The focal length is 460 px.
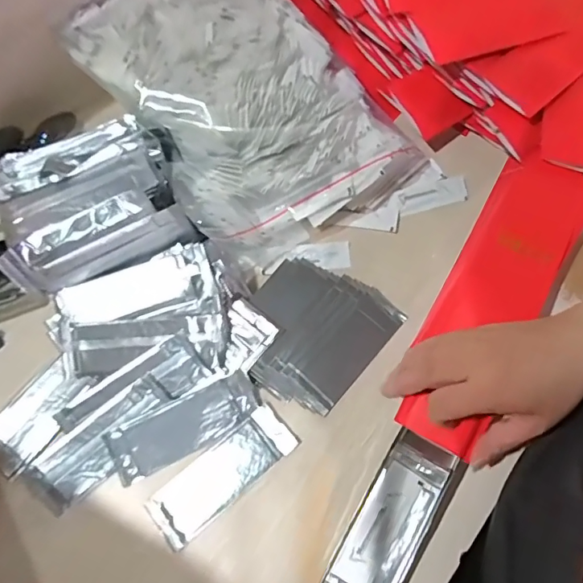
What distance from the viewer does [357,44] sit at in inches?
21.31

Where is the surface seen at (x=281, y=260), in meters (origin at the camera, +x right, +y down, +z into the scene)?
(-0.006, -0.031, 0.473)

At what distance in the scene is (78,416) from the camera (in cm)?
41.7

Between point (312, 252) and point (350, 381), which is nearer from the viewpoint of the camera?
point (350, 381)

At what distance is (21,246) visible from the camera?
406 millimetres

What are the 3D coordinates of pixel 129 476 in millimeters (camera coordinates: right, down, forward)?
(-128, 152, 407)

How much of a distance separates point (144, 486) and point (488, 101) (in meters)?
0.508

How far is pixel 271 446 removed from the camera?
0.406 m

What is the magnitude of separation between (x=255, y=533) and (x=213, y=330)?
16.9 centimetres

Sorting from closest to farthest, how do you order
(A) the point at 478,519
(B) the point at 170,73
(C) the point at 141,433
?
(A) the point at 478,519, (C) the point at 141,433, (B) the point at 170,73

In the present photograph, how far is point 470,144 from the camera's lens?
1.683 feet

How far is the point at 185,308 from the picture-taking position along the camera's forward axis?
0.415 meters

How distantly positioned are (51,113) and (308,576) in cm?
53.6

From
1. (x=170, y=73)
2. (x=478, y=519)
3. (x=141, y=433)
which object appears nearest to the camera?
(x=478, y=519)

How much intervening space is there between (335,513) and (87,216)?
1.047 feet

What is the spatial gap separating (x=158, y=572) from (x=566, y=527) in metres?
0.309

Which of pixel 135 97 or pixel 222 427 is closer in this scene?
pixel 222 427

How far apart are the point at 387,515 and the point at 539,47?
516 mm

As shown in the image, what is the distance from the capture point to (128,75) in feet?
1.551

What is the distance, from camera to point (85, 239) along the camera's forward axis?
0.417 m

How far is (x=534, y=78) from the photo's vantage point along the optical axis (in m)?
0.474

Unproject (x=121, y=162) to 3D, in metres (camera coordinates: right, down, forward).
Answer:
(-0.144, -0.114, 0.433)

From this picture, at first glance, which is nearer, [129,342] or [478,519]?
[478,519]
